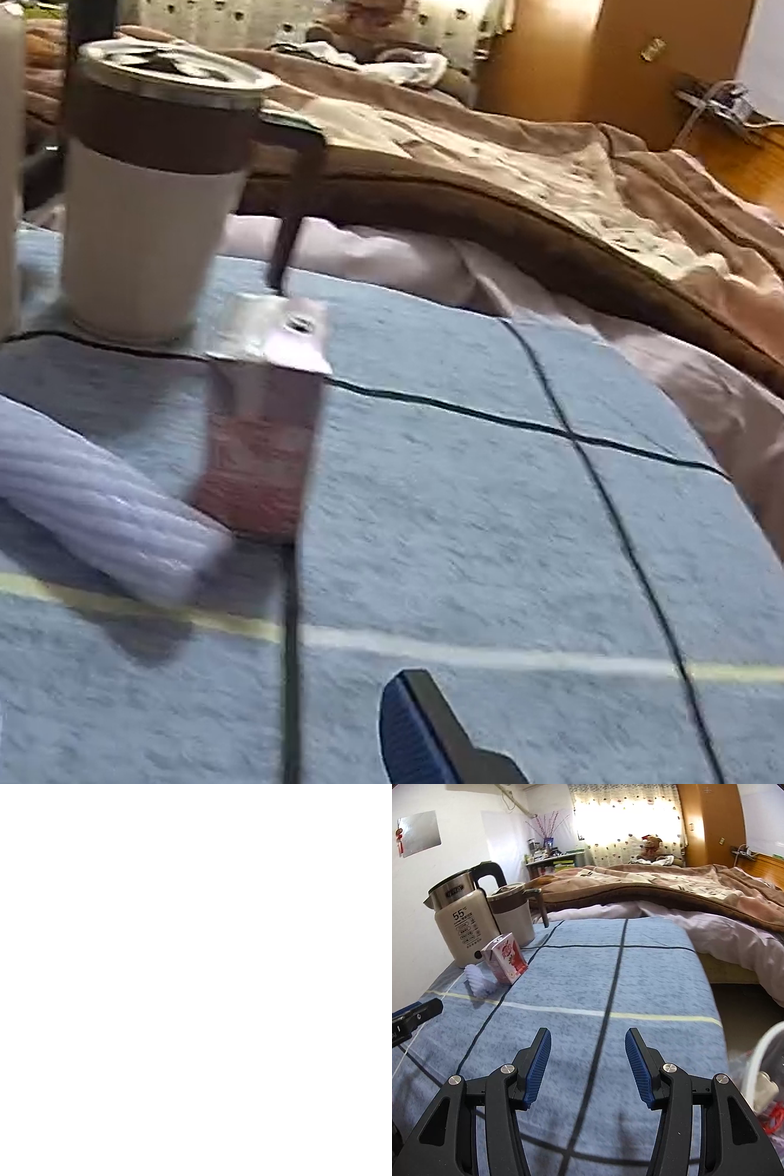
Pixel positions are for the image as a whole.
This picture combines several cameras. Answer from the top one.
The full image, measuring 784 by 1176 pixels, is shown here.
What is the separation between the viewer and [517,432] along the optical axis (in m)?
0.369

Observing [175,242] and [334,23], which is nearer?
[175,242]

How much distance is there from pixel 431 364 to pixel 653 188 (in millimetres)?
1517

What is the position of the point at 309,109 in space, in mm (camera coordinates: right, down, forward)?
(-128, -537, 1304)

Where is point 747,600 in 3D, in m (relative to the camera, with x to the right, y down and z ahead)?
(0.183, 0.092, 0.320)

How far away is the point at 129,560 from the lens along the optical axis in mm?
191

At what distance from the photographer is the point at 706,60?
2015 millimetres

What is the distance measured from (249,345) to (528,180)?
1291 millimetres

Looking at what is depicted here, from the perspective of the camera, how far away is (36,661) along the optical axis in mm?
172

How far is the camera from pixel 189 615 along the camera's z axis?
0.206 metres

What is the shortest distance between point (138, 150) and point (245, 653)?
8.00 inches

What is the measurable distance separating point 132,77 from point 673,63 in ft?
7.277

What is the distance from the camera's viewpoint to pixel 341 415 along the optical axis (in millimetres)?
329

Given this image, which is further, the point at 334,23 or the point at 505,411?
the point at 334,23

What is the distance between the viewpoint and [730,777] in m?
0.223

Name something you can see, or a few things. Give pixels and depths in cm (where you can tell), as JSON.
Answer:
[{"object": "pink drink carton", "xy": [265, 418], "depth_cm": 21.7}, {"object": "blue checked tablecloth", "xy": [7, 744]}, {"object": "pale purple foam net sleeve", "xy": [83, 492]}, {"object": "lidded mug", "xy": [153, 202], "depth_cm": 29.1}]

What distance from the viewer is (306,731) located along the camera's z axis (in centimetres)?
18.7
